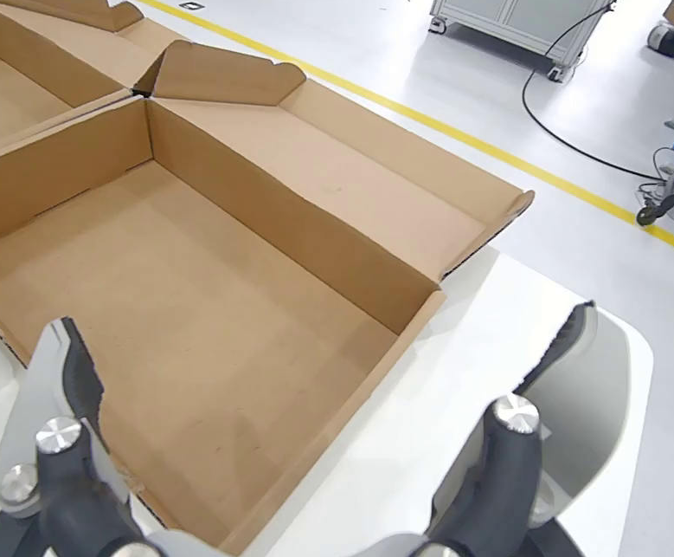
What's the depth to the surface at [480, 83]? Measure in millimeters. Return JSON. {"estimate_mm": 2380}
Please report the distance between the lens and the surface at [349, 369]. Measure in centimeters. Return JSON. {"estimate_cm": 31.8}
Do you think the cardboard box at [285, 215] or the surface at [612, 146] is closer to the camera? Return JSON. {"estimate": "cardboard box at [285, 215]"}
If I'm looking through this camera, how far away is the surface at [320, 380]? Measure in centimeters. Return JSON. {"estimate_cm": 30.7}
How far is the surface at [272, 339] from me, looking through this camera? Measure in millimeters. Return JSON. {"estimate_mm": 321}
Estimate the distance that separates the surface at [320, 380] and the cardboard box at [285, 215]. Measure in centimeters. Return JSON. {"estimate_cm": 14.4}
